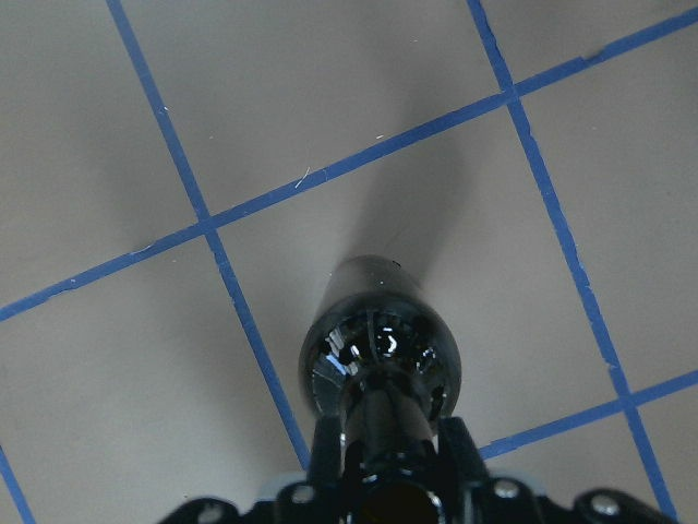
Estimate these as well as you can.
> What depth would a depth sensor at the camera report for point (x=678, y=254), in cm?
Around 35.7 centimeters.
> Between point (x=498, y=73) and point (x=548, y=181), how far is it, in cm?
Around 8.4 centimeters.
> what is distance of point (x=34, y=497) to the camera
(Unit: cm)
Around 41.5 centimeters.
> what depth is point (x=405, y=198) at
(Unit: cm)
Around 36.9 centimeters.
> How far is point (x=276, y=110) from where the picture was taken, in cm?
Around 37.2 centimeters.
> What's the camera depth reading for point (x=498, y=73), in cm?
Around 35.6 centimeters.
